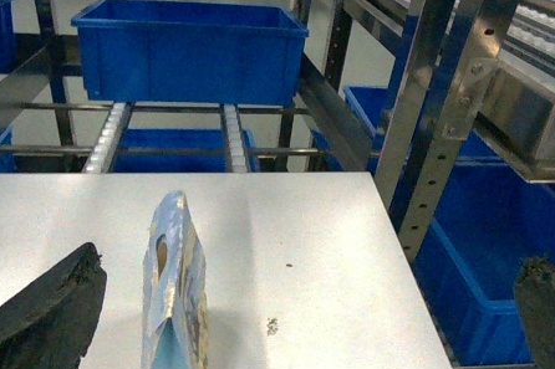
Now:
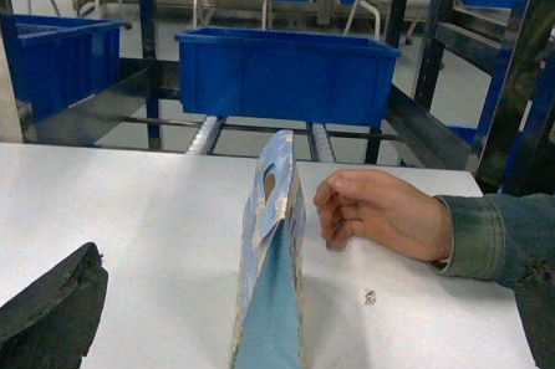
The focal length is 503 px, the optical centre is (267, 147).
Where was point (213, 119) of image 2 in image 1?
[121, 107]
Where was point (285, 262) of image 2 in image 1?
[179, 345]
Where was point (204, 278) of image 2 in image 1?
[111, 322]
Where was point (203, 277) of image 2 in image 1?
[109, 320]
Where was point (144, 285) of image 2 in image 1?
hidden
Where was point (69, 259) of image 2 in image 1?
on the gripper
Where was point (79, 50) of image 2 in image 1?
out of view
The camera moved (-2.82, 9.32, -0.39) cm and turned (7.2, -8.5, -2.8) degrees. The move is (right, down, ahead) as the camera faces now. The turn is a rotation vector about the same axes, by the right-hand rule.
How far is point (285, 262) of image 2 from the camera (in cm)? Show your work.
In image 1: (179, 345)
Lens distortion: small
Corrected for the turn = (179, 345) rotated by (-7.2, 8.5, 2.8) degrees = (240, 415)
Parallax in y = 415 - 262 = 153 px
Pixels from centre = 415 - 147 = 268 px
Depth = (focal length * move down - pixels from centre * move ahead) / parallax = (503 * 9.32 - 268 * (-0.39)) / 153 = (4687.96 - (-104.52)) / 153 = 4792.48 / 153 = 31.3 cm
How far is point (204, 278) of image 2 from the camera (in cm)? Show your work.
In image 1: (111, 322)
Lens distortion: small
Corrected for the turn = (111, 322) rotated by (-7.2, 8.5, 2.8) degrees = (174, 382)
Parallax in y = 382 - 278 = 104 px
Pixels from centre = 382 - 147 = 235 px
Depth = (focal length * move down - pixels from centre * move ahead) / parallax = (503 * 9.32 - 235 * (-0.39)) / 104 = (4687.96 - (-91.65)) / 104 = 4779.61 / 104 = 46.0 cm
